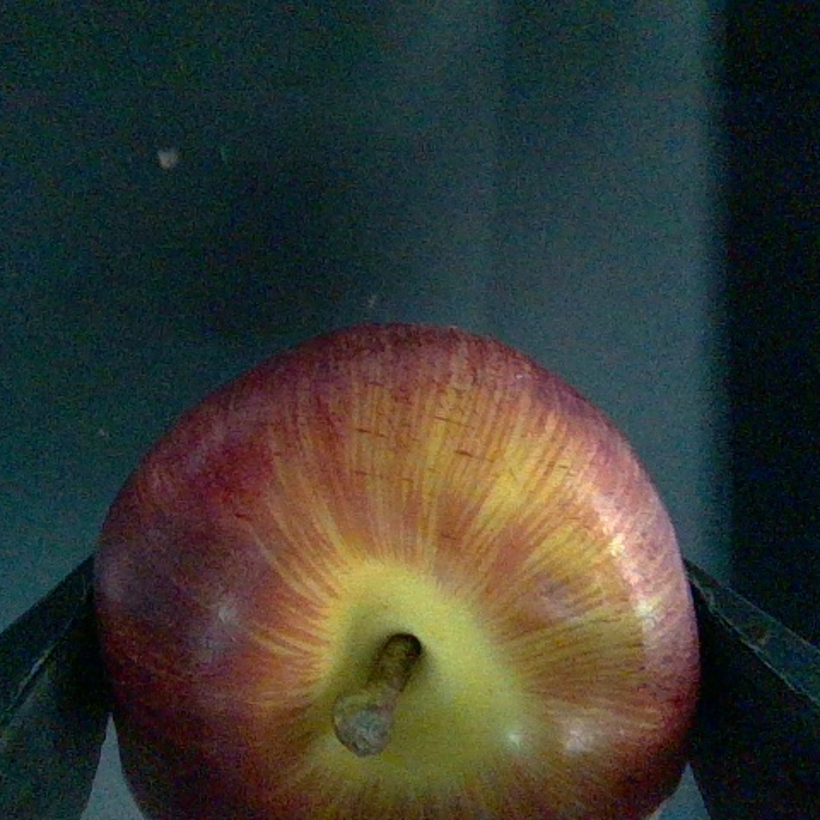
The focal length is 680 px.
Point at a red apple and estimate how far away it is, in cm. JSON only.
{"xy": [392, 581], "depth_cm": 6.9}
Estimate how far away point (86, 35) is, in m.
0.298
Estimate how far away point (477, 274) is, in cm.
30.4
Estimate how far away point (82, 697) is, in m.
0.076
